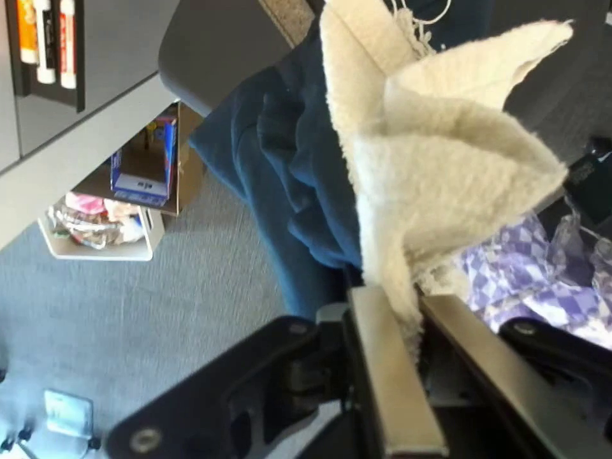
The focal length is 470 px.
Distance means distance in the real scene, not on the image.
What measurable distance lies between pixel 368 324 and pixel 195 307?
1.903 meters

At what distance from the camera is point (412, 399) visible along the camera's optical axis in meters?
0.086

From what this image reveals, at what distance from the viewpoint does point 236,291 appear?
186.2 cm

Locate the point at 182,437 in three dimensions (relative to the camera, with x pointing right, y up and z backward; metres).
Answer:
(-0.022, -0.036, -0.081)

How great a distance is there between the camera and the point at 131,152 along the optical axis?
1.412 meters

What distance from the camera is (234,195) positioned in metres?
1.641

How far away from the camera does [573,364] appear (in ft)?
0.359

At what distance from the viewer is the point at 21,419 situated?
8.118 ft

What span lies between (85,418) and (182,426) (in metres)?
2.761

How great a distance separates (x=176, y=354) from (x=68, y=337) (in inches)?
19.88

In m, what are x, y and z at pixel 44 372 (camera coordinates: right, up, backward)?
(-1.274, -0.699, -2.249)

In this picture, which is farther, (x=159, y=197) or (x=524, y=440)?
(x=159, y=197)

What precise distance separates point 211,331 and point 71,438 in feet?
4.107

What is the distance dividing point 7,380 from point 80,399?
1.217 ft

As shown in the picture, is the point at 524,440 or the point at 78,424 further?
the point at 78,424

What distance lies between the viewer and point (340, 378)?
122mm

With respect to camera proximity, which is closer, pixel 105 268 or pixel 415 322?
pixel 415 322

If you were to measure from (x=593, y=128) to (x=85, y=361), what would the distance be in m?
2.227

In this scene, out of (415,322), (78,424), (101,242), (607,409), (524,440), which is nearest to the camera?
(524,440)

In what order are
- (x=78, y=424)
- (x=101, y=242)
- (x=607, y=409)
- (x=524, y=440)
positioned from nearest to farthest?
(x=524, y=440) → (x=607, y=409) → (x=101, y=242) → (x=78, y=424)

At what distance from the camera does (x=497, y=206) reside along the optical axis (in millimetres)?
122

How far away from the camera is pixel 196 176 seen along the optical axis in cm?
154.9

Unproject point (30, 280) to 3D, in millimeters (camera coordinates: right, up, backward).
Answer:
(-1163, -217, -1945)
